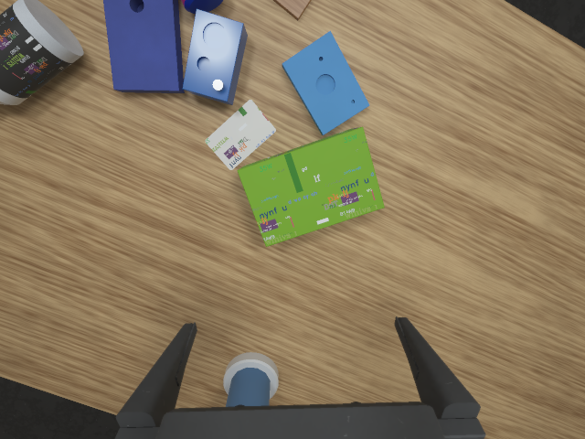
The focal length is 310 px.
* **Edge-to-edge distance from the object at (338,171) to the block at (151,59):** 122 millimetres
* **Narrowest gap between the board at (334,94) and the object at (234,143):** 50 millimetres
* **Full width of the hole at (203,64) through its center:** 16 millimetres
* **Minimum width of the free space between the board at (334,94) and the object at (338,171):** 4 millimetres
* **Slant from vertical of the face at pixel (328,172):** 90 degrees
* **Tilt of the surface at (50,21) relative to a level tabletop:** 90 degrees
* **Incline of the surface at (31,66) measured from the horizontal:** 53 degrees
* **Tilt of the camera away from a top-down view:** 14 degrees
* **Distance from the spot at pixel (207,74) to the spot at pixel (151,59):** 77 millimetres
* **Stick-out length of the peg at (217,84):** 10 millimetres
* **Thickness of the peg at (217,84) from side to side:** 12 millimetres
